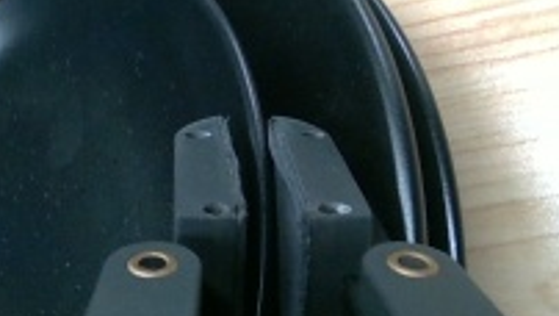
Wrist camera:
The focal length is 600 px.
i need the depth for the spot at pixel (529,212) 11.6 centimetres.
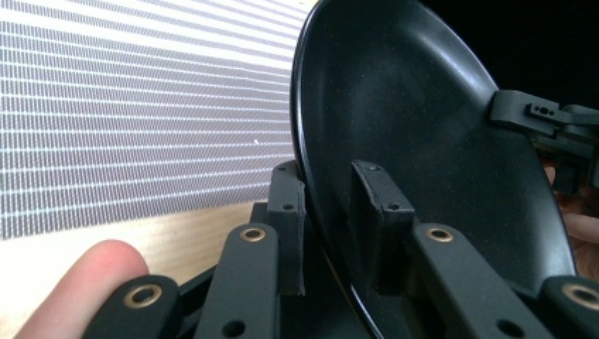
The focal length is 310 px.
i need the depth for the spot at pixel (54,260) 15.3 centimetres.
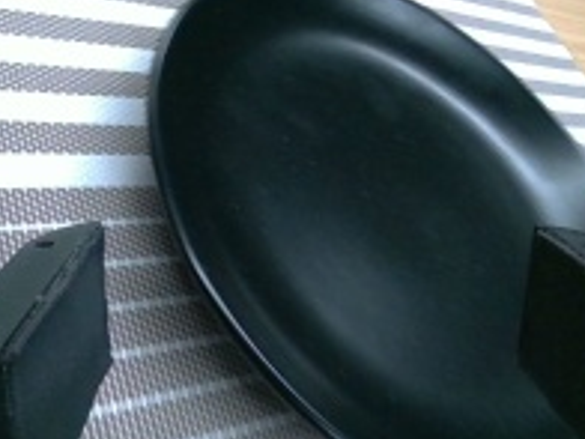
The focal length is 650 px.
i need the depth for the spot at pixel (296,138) 23.0 centimetres.
